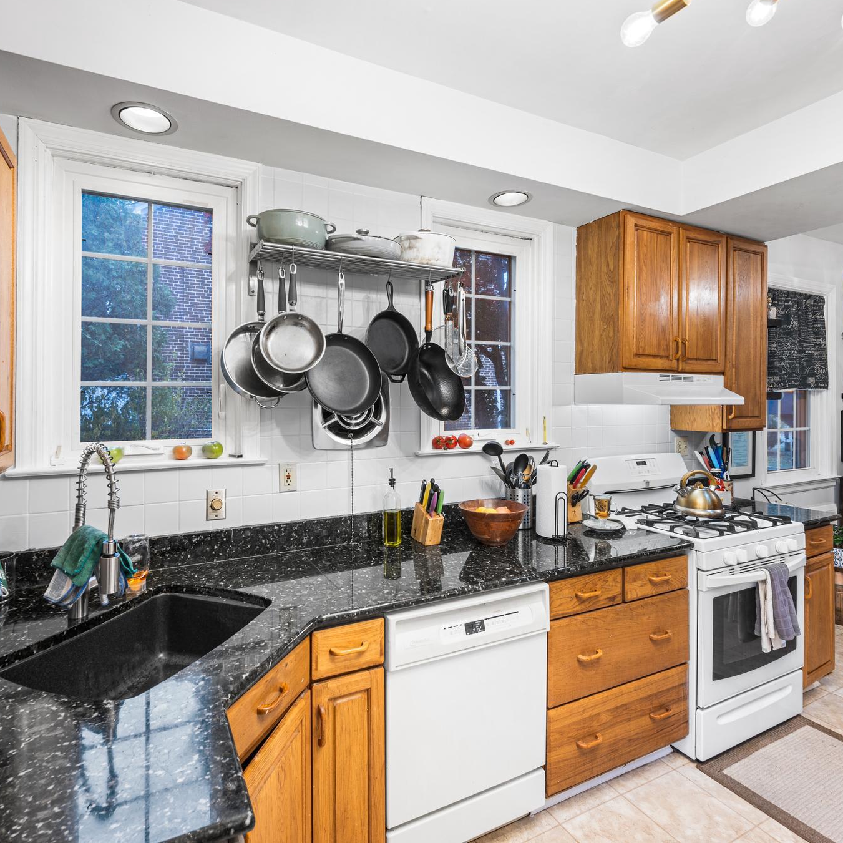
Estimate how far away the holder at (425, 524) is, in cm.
204.6
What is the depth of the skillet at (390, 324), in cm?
196.4
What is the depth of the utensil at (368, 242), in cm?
189.6
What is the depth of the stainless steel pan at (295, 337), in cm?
169.0
